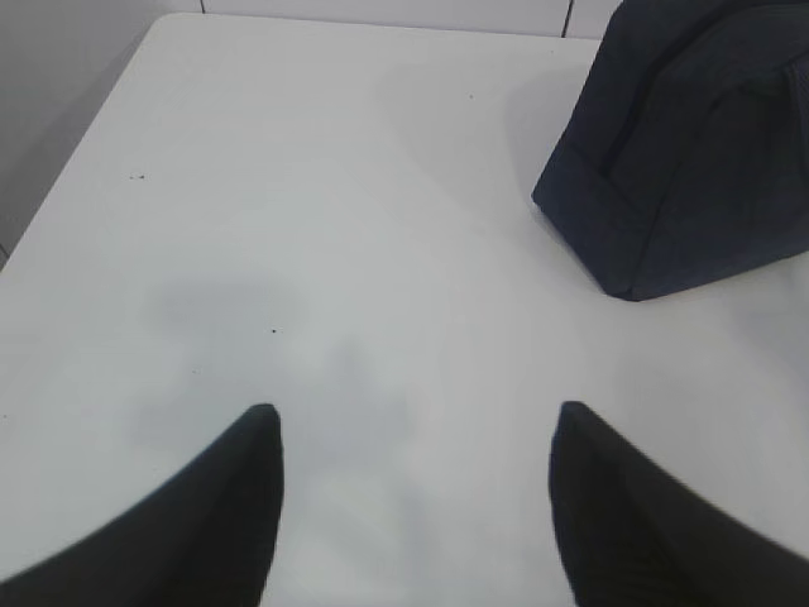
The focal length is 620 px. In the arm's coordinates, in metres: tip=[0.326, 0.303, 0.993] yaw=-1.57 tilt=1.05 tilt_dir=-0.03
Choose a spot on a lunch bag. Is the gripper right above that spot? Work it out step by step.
Lunch bag: pixel (689, 153)
Where the gripper would land: below the image
Gap right in the image ≈ 0.169 m
Gap up in the image ≈ 0.243 m
Image right, in the arm's axes = (cos(yaw), sin(yaw)) = (cos(-1.57), sin(-1.57)) = (0.001, -1.000)
Image up, in the arm's axes = (-sin(yaw), cos(yaw)) = (1.000, 0.001)
Move = gap right · image right + gap up · image up = 0.169 · (0.001, -1.000) + 0.243 · (1.000, 0.001) = (0.243, -0.169) m
New position = tip + move = (0.326, 0.303) + (0.243, -0.169) = (0.569, 0.134) m
Distance to move = √(0.243² + (-0.169)²) = 0.296 m
Lined up (within 0.02 m)? 0.296 ≥ 0.02, so no
